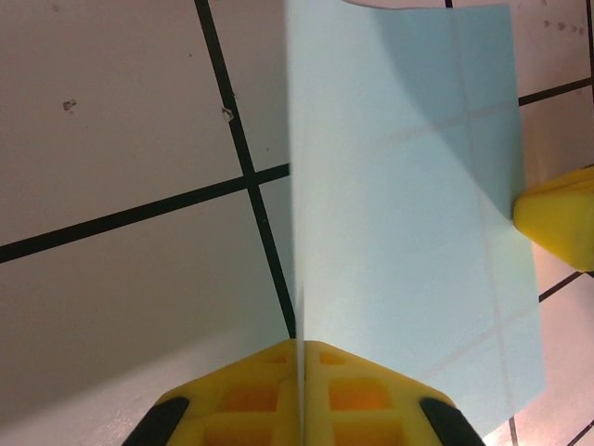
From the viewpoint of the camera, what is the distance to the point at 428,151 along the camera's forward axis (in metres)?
0.146

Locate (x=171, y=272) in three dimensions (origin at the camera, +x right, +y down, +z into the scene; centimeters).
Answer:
(-3.6, 1.4, 10.7)

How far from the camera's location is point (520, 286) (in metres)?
0.181

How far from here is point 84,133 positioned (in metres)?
0.095

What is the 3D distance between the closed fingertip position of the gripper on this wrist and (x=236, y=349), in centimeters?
3.3

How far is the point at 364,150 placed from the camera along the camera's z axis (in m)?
0.133

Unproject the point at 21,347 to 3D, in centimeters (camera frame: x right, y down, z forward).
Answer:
(-7.0, 3.1, 9.3)

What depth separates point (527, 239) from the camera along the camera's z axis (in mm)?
180

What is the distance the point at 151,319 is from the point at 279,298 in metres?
0.041

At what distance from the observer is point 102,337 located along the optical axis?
10.1cm

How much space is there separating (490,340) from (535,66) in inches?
5.19

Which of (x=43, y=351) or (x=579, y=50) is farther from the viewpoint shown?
(x=579, y=50)

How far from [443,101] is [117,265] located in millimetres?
134

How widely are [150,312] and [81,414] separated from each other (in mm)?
32

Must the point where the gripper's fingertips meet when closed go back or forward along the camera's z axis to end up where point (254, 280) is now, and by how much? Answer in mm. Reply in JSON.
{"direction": "forward", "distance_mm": 25}

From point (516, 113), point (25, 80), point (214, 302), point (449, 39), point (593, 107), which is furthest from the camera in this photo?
point (593, 107)

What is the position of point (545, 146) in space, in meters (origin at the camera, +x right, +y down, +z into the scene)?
(0.124, -0.039, 0.180)

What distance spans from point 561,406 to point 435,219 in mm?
152

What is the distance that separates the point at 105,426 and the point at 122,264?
0.046 m

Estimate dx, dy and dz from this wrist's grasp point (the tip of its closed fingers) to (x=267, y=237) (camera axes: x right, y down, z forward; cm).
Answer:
(-1.0, -3.0, 2.6)

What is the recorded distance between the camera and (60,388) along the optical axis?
0.097 meters

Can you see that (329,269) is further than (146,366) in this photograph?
Yes

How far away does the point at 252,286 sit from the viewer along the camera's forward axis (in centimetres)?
11.9

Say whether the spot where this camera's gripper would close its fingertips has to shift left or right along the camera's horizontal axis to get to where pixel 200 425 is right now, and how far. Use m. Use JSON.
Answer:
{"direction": "left", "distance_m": 0.016}

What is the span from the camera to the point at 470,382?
0.172 m

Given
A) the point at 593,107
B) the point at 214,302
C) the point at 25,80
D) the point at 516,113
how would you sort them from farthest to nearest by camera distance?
the point at 593,107, the point at 516,113, the point at 214,302, the point at 25,80
